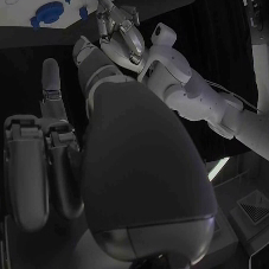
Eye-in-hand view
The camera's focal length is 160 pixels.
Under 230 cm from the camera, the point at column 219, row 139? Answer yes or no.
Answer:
Yes
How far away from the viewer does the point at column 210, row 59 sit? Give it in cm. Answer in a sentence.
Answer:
The point at column 210, row 59 sits 117 cm from the camera.
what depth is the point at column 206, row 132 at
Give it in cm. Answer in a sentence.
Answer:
The distance from the camera to the point at column 206, row 132 comes out to 131 cm.
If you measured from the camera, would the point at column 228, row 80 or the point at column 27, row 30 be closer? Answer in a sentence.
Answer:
Measured from the camera, the closer of the point at column 228, row 80 and the point at column 27, row 30 is the point at column 27, row 30.
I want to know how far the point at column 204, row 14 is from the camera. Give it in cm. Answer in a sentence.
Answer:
In camera coordinates, the point at column 204, row 14 has a depth of 109 cm.
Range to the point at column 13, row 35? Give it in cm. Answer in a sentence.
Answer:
The depth of the point at column 13, row 35 is 27 cm.
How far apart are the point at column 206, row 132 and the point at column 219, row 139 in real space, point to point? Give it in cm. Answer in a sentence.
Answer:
The direct distance between the point at column 206, row 132 and the point at column 219, row 139 works out to 14 cm.
